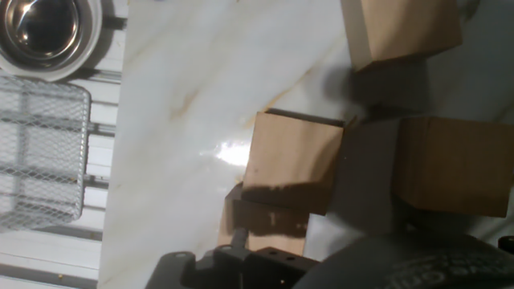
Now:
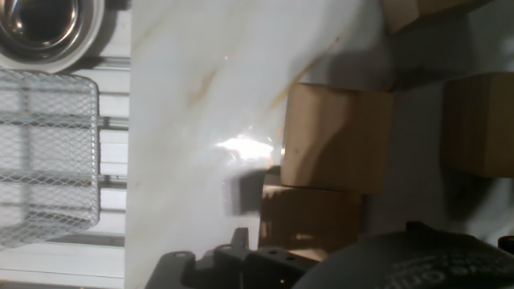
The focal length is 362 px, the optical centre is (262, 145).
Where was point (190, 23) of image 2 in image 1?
[178, 46]
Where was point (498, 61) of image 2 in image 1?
[450, 104]
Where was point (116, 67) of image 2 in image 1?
[108, 79]
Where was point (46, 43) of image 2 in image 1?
[48, 54]
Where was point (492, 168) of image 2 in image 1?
[425, 201]
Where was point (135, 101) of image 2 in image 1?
[123, 111]
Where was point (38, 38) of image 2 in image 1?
[42, 49]
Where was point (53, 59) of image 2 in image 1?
[53, 68]
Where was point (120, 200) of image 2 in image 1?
[102, 198]
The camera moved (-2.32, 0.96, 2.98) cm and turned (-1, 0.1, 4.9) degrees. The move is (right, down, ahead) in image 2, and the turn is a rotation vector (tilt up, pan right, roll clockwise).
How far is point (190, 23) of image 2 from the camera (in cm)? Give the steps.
Same point in image 1: (178, 46)
Lens distortion: small
With the camera's turn undone = (178, 46) rotated by (1, -0.1, -4.9) degrees = (168, 47)
Shift in y = 47 - 23 = 24 px
Pixels from centre = 47 - 145 = -98 px
Depth = (focal length × move down - pixels from centre × move ahead) / shift = (362 × 0.96 - (-98) × 2.98) / 24 = (347.52 - (-292.04)) / 24 = 639.56 / 24 = 26.6 cm
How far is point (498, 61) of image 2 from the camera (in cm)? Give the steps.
Same point in image 1: (450, 104)
Lens distortion: small
With the camera's turn undone = (450, 104) rotated by (1, -0.1, -4.9) degrees = (445, 82)
Shift in x = 445 - 498 = -53 px
Pixels from centre = 445 - 262 = 183 px
Depth = (focal length × move right - pixels from centre × move ahead) / shift = (362 × (-2.32) - 183 × 2.98) / (-53) = (-839.84 - 545.34) / (-53) = -1385.18 / (-53) = 26.1 cm
